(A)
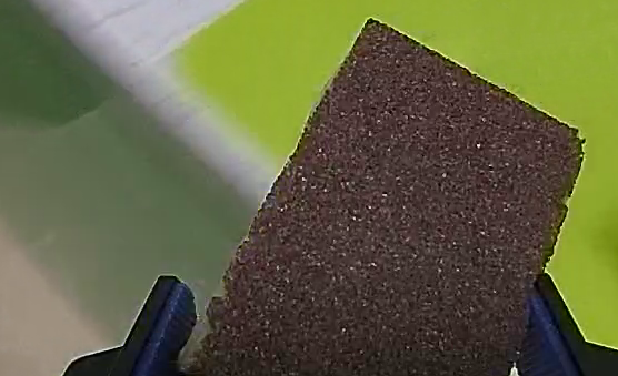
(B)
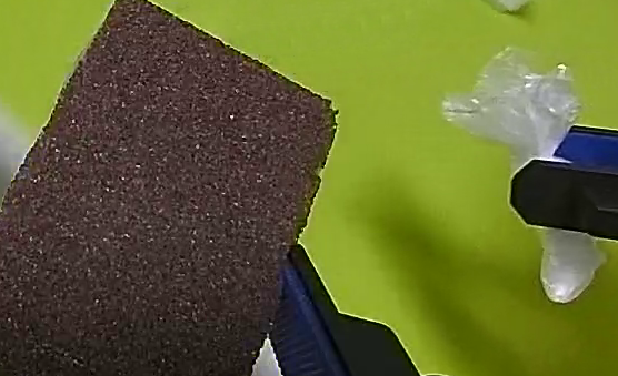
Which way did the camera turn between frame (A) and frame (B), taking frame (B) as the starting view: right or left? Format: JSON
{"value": "left"}
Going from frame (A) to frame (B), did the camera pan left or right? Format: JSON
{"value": "right"}
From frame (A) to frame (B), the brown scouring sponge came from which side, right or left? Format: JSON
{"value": "right"}
